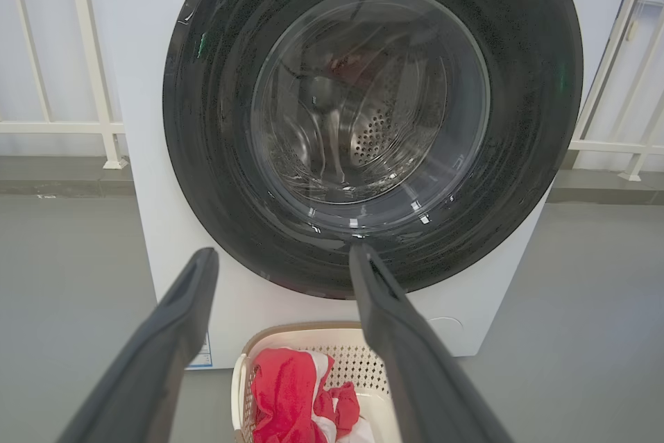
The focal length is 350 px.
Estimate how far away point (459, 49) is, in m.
0.371
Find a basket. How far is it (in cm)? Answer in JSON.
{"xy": [336, 339], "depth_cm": 55.1}
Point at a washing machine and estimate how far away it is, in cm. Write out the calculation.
Position in the image: (352, 86)
Edges: (131, 160), (560, 160)
Size in the image = 560 - 131 = 429 px
Physical size ≈ 49.6 cm
Distance = focal length · physical size / size in the image = 350 · 49.6 / 429 = 40.5 cm
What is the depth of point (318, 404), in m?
0.439
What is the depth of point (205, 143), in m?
0.373
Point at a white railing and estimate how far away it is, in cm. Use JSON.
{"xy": [111, 128], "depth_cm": 106.3}
